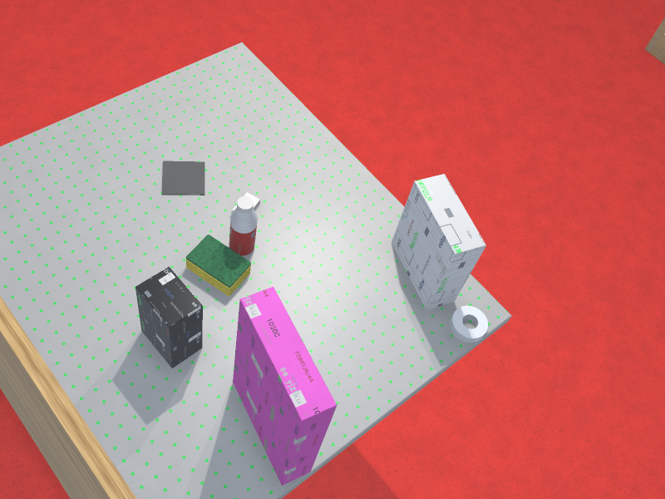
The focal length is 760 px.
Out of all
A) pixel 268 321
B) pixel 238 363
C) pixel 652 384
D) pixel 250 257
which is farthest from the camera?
pixel 652 384

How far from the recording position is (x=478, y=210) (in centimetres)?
271.1

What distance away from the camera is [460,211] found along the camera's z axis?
1.382 m

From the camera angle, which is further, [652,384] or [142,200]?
[652,384]

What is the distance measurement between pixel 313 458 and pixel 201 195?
0.619 m

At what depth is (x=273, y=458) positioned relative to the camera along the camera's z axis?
1257 millimetres

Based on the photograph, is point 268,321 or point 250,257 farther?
point 250,257

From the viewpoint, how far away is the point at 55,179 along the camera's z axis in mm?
1543

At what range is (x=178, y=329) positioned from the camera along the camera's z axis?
49.38 inches

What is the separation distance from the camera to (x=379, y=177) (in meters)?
2.729

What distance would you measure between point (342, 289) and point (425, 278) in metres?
0.164

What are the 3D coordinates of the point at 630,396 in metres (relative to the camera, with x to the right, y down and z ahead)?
(0.940, 0.463, 2.388)

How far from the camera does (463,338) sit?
1.467 m

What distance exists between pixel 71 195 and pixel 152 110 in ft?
0.925

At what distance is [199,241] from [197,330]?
255mm

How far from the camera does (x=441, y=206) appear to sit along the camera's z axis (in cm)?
138.2

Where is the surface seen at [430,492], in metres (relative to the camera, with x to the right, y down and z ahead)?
(0.274, 0.683, 2.128)

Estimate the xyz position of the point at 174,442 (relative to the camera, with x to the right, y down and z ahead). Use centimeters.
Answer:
(-26.7, 32.8, 128.5)

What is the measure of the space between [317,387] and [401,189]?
173.4 cm

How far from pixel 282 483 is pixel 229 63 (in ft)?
3.275

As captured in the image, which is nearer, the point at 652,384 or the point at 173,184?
the point at 173,184

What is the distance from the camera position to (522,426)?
89.74 inches

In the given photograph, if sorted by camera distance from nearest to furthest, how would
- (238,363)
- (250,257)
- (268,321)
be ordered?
1. (268,321)
2. (238,363)
3. (250,257)
